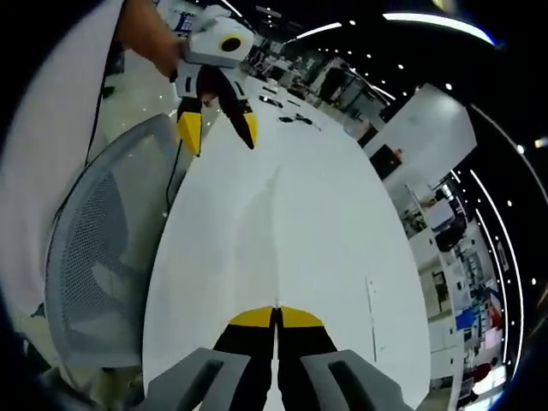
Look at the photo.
Q1. What's the 3D distance the spot at (340, 110) to the spot at (169, 315) in cm?
A1. Roughly 675.8 cm

Q2. What's the 3D distance the spot at (291, 140) to the spot at (165, 242) in cm?
A2. Roughly 67.6 cm

Q3. What's the 3D distance the spot at (191, 257) to the spot at (367, 92) in cm?
A3. Roughly 666.8 cm

Q4. Quick one: depth of the spot at (340, 110) in cm?
A4. Roughly 516.3 cm

Q5. What distance is the spot at (191, 257) from the camera at in cm?
A5. Roughly 30.5 cm

Q6. Figure out whether the spot at (367, 92) or the spot at (165, 242) is nearer the camera.
A6. The spot at (165, 242)

Q7. i need the depth for the spot at (291, 140)
In cm, please.
A7. Roughly 76.2 cm

